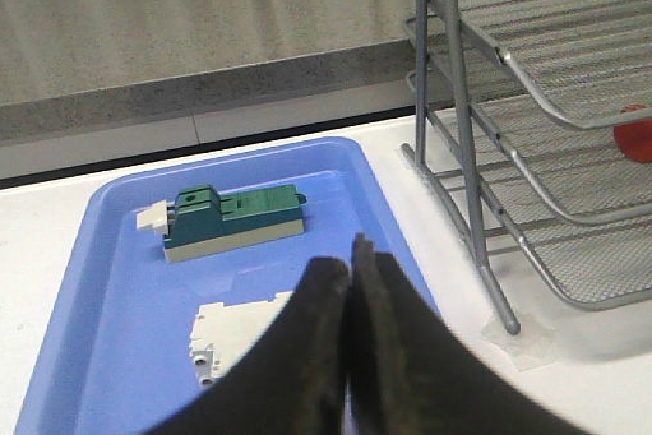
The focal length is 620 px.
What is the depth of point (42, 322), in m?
0.503
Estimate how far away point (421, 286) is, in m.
0.439
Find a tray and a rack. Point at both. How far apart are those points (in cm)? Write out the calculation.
Tray: at (114, 371), depth ≈ 44.1 cm
Rack: at (559, 38), depth ≈ 49.0 cm
Offset across the image ≈ 40.8 cm
Depth offset = 49.0 − 44.1 = 4.9 cm
Total distance = √(offset across the image² + depth offset²) = √(40.8² + 4.9²) = 41.1 cm
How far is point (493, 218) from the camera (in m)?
0.530
